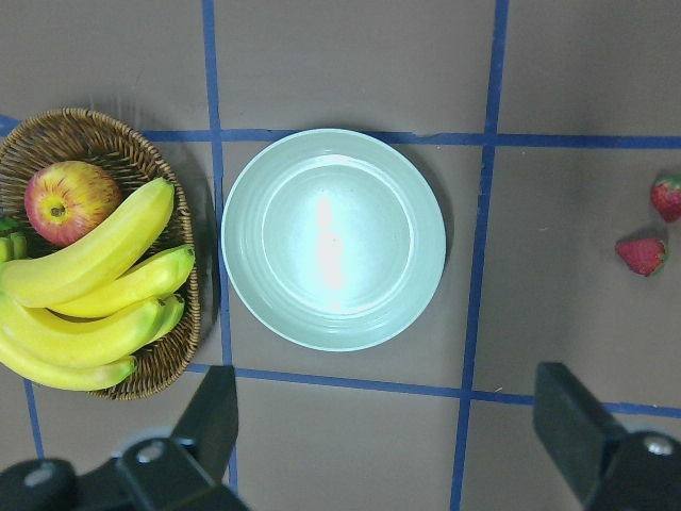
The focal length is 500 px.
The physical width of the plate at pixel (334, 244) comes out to 20cm.
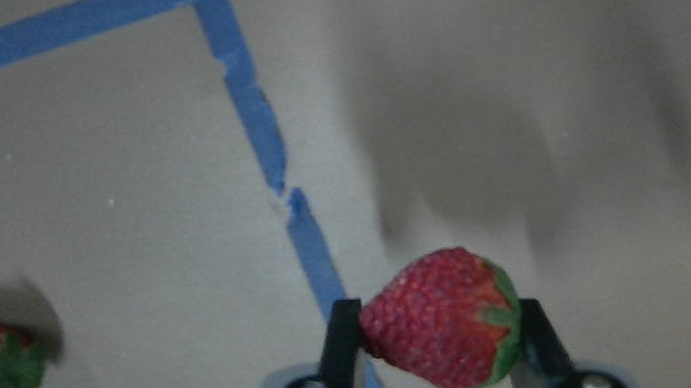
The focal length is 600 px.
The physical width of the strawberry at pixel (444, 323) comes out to 3cm.
